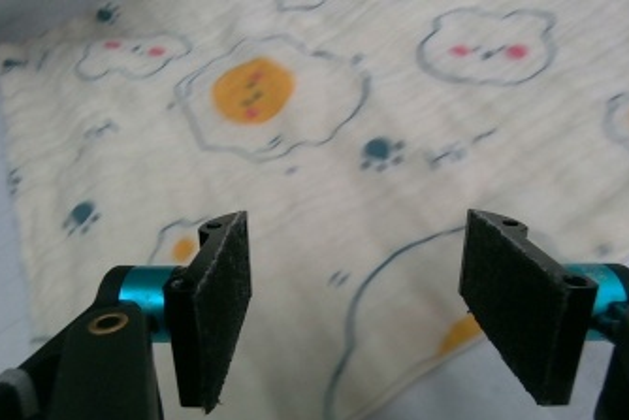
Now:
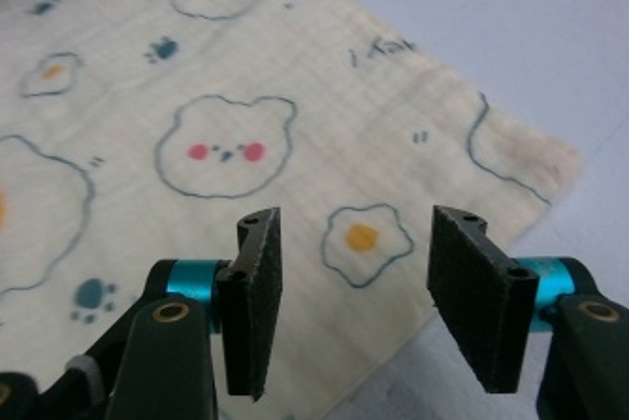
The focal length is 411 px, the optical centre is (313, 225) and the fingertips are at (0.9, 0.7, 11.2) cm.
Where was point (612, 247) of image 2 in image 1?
out of view
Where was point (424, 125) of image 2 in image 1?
out of view
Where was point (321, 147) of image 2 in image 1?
[586, 48]
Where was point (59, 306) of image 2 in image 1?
[348, 158]
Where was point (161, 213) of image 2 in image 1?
[435, 93]
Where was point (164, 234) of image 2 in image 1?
[441, 108]
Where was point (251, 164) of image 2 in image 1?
[516, 60]
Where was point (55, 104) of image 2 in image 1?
[311, 15]
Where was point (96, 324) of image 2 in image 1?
[389, 171]
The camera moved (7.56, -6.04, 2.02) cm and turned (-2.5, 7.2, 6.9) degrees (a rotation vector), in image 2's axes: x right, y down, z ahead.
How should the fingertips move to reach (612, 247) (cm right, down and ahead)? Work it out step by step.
Same point in image 1: out of view, so can't triangulate
Depth ≈ 11.8 cm
Right of the camera = (x - centre x) * depth / focal length = (612 - 313) * 11.8 / 411 = 8.6 cm
Down from the camera = (y - centre y) * depth / focal length = (247 - 225) * 11.8 / 411 = 0.6 cm
From the fingertips = (right, down, depth) - fingertips = (8.6, 0.6, 11.8) - (0.9, 0.7, 11.2) = (7.7, -0.1, 0.6) cm
Between the fingers? no
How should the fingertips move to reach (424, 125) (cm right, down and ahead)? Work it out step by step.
Same point in image 1: out of view, so can't triangulate
Depth ≈ 14.7 cm
Right of the camera = (x - centre x) * depth / focal length = (424 - 313) * 14.7 / 411 = 4.0 cm
Down from the camera = (y - centre y) * depth / focal length = (125 - 225) * 14.7 / 411 = -3.6 cm
From the fingertips = (right, down, depth) - fingertips = (4.0, -3.6, 14.7) - (0.9, 0.7, 11.2) = (3.1, -4.3, 3.5) cm
Between the fingers? no
